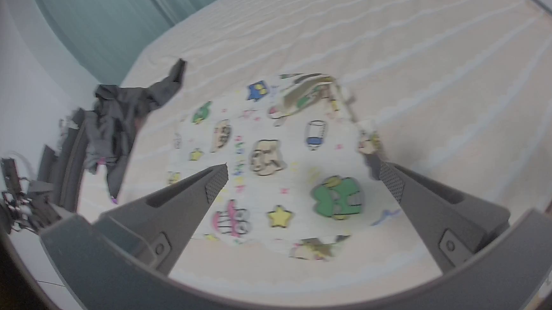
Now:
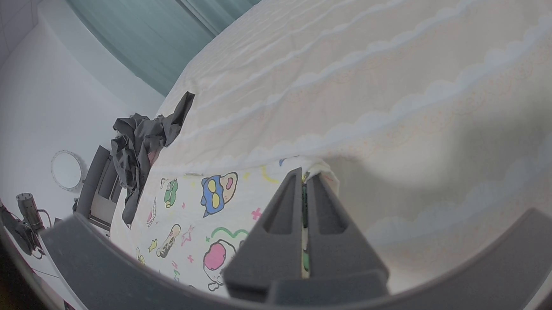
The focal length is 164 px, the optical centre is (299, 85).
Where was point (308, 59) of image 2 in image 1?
[304, 27]
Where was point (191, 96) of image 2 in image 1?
[184, 62]
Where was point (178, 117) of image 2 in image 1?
[176, 77]
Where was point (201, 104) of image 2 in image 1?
[201, 65]
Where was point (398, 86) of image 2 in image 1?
[353, 33]
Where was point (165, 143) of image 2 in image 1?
[158, 105]
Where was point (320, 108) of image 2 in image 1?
[319, 44]
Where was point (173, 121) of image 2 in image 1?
[172, 80]
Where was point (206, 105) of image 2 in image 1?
[210, 63]
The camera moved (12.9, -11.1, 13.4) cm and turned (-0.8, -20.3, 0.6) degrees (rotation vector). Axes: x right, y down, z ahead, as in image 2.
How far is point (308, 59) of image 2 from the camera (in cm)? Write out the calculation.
Same point in image 1: (304, 27)
Lens distortion: small
Without the rotation = (304, 27) rotated by (0.8, 20.3, -0.6) degrees = (365, 19)
Disparity in x = 365 − 308 = 57 px
Pixels from centre = 365 − 299 = 66 px
Depth = (focal length × move right − pixels from centre × move ahead) / disparity = (164 × 12.9 − 66 × 13.4) / 57 = (2115.6 − 884.4) / 57 = 1231.2 / 57 = 21.6 cm
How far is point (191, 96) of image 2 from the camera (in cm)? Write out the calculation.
Same point in image 1: (184, 62)
Lens distortion: too large to triangulate
Depth ≈ 44.1 cm
